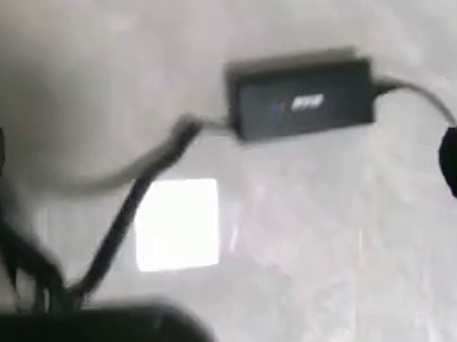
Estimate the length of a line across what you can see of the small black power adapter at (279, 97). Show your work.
Real span ≈ 20.5 cm
Edges: (230, 105), (372, 83)
Span in the image = √((372 − 230)² + (105 − 83)²) = 144 px
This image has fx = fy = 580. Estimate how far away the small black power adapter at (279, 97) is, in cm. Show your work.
Depth = focal length × real span / span in the image = 580 × 20.5 / 144 = 82.6 cm
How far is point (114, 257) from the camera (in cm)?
85.1
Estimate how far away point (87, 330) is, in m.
0.407
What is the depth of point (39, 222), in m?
0.825
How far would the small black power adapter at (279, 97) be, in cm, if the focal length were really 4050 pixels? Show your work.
Depth = focal length × real span / span in the image = 4050 × 20.5 / 144 = 576.6 cm
